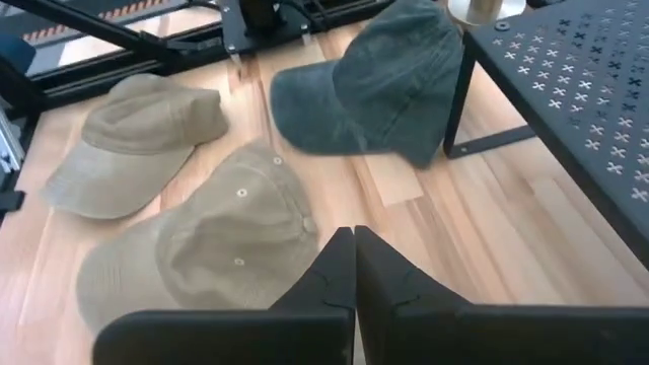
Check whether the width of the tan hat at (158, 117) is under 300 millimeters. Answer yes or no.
yes
